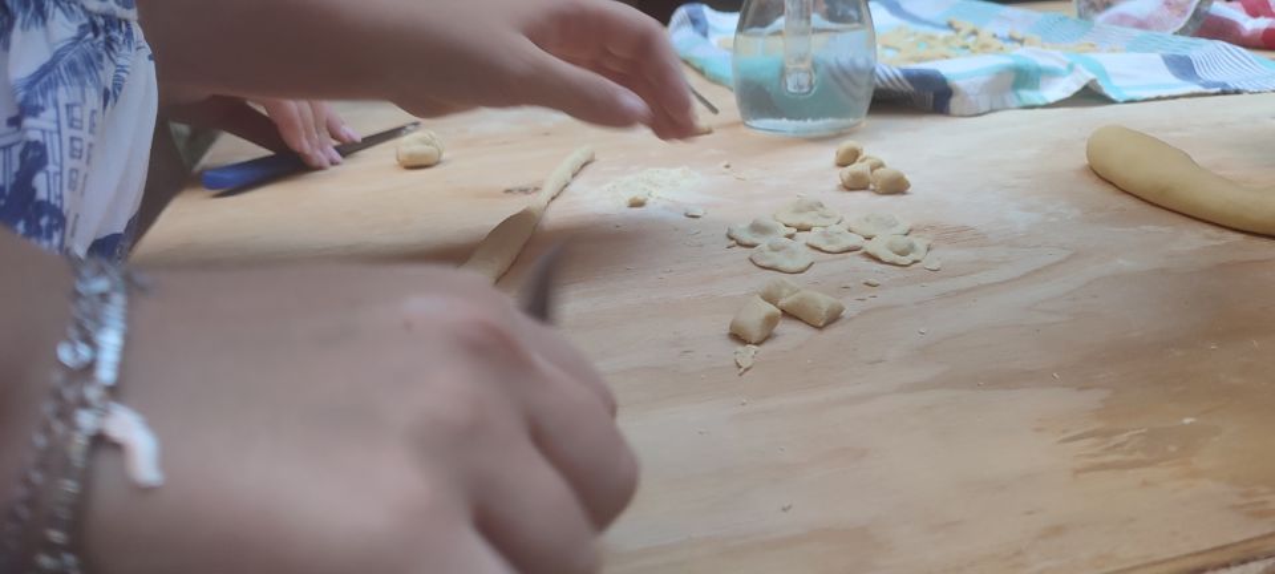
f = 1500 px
The knife with blue handle at pixel (288, 162) is at a depth of 50.8 in.
The distance of the rolled dough log at pixel (523, 221) from the knife with blue handle at pixel (288, 162) is about 11.1 in.
Comparing the rolled dough log at pixel (523, 221) and the spot at pixel (790, 464), the smaller distance from the camera belongs to the spot at pixel (790, 464).
Relative to the camera, the spot at pixel (1188, 5) sits at a depth of 67.4 in.
